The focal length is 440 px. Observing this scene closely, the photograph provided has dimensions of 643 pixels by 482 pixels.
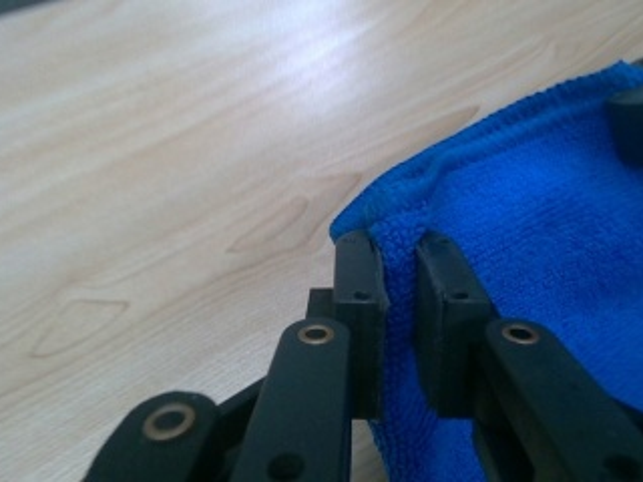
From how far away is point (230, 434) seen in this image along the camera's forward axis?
0.207 feet

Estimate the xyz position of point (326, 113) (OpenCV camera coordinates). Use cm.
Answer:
(0.3, -5.8, 20.0)

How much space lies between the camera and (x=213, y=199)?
0.573 ft

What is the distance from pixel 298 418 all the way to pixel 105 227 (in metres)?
0.141

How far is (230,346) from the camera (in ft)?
0.472

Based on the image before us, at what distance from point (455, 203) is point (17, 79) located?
8.41 inches

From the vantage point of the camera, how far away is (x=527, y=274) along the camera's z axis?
0.352 feet

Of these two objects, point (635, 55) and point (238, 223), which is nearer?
point (238, 223)

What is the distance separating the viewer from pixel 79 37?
0.227m

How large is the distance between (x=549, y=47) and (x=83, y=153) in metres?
0.236

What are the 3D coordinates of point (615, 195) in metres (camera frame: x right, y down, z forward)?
(0.080, -0.012, 0.112)

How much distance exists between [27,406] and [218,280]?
66mm

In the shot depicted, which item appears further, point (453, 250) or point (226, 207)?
point (226, 207)

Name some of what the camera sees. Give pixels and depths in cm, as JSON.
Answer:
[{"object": "cloth", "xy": [605, 262], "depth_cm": 11.4}]

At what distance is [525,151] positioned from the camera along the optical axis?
0.113 metres

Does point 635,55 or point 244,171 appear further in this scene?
point 635,55

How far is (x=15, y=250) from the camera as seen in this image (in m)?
0.163

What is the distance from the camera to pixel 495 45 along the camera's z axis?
0.227m
